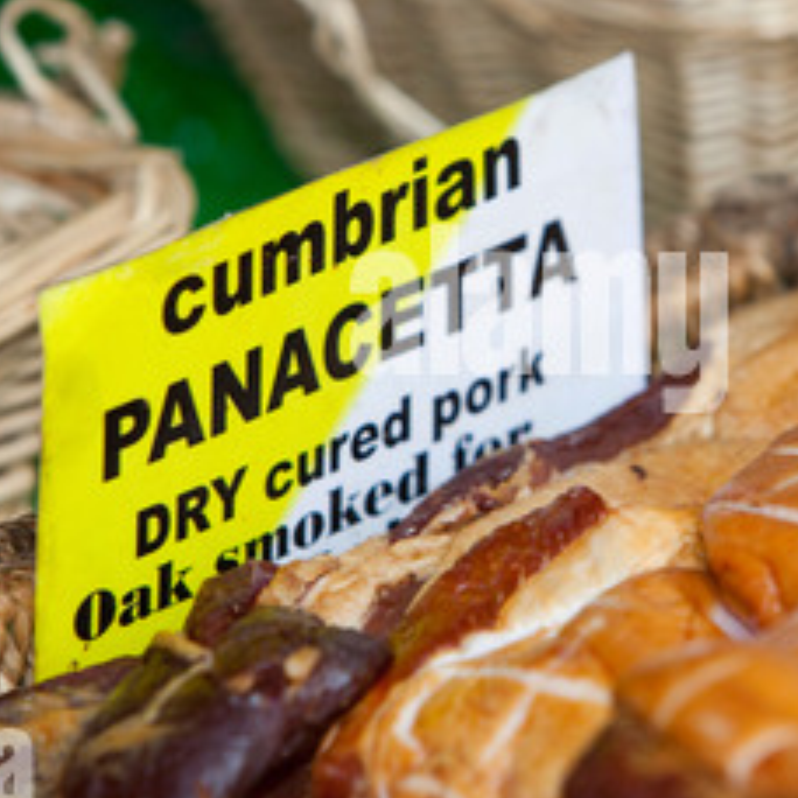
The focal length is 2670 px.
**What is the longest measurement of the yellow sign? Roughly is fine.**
The estimated length of the yellow sign is 14 cm.

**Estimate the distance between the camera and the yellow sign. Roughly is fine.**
The distance between the lens and the yellow sign is 54 cm.

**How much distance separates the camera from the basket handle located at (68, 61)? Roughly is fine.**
The picture puts the basket handle located at (68, 61) at a depth of 72 cm.

